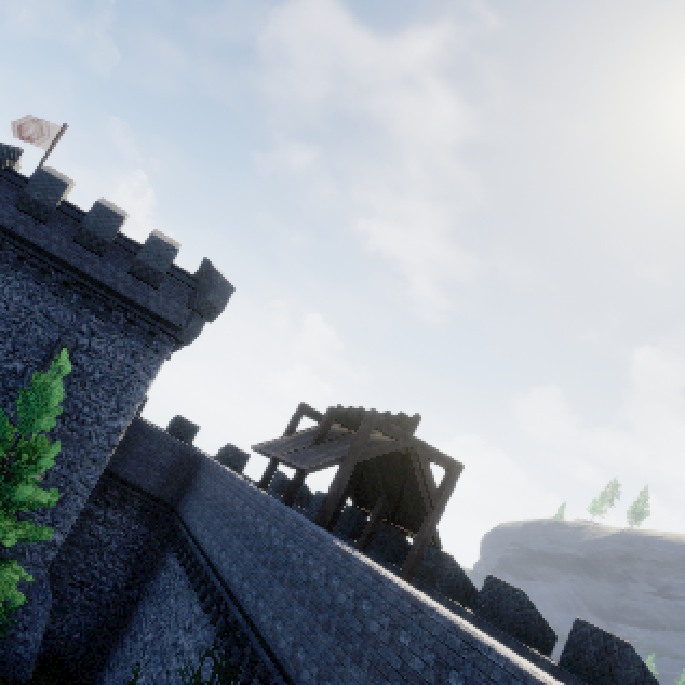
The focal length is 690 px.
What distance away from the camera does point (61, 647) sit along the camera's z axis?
28.3m

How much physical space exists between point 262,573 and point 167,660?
277 inches

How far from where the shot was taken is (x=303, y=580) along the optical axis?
50.3 feet

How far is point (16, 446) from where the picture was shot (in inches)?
719

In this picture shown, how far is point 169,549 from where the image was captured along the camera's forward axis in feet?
94.0

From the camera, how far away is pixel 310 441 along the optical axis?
22.5 metres

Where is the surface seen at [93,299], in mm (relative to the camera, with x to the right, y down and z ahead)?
(-10124, -1711, 26565)

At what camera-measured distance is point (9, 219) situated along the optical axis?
2503cm

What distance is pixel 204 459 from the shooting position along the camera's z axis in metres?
29.4

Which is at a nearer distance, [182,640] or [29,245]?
[182,640]

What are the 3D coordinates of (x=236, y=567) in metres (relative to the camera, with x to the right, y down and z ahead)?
(-3.06, 6.17, 19.24)

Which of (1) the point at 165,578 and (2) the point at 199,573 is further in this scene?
(1) the point at 165,578

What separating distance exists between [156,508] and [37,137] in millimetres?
18741

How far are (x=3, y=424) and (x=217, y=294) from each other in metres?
11.8

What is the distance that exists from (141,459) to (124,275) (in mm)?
8237

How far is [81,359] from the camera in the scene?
26.3m

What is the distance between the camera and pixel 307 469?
61.1 ft

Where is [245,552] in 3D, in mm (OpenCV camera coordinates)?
(-2826, 5755, 19267)

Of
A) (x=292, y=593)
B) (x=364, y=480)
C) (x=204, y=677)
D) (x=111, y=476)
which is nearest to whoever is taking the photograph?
(x=292, y=593)

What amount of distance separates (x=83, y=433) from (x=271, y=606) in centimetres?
1353

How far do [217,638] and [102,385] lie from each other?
11.5 metres

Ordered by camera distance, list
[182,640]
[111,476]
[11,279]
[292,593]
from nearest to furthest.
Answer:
1. [292,593]
2. [182,640]
3. [11,279]
4. [111,476]

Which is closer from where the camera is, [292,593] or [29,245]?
[292,593]
